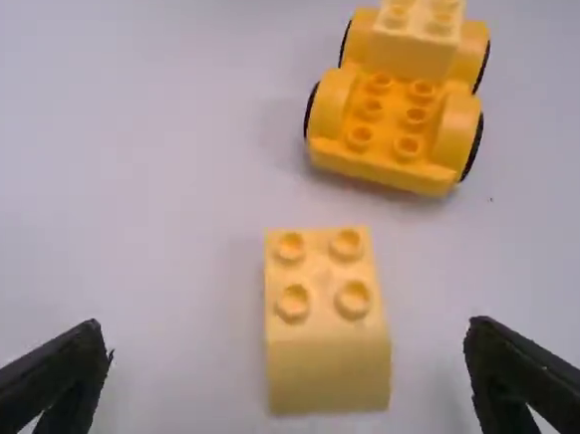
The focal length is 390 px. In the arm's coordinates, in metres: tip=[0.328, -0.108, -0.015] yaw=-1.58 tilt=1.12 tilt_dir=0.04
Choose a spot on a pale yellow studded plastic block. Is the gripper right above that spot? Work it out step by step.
Pale yellow studded plastic block: pixel (328, 341)
Going straight down, the gripper lands at: (287, 341)
Error right in the picture ≈ 0.010 m
Error up in the picture ≈ 0.000 m
Picture right, in the arm's axes = (cos(yaw), sin(yaw)) = (cos(-1.58), sin(-1.58)) = (-0.009, -1.000)
Picture up, in the arm's axes = (-sin(yaw), cos(yaw)) = (1.000, -0.009)
Move = error right · picture right + error up · picture up = 0.010 · (-0.009, -1.000) + 0.000 · (1.000, -0.009) = (0.000, -0.010) m
Goal = tip + move = (0.328, -0.108) + (0.000, -0.010) = (0.328, -0.118) m
Distance to move = √(0.000² + (-0.010)²) = 0.010 m
Lined up (within 0.02 m)? 0.010 < 0.02, so yes
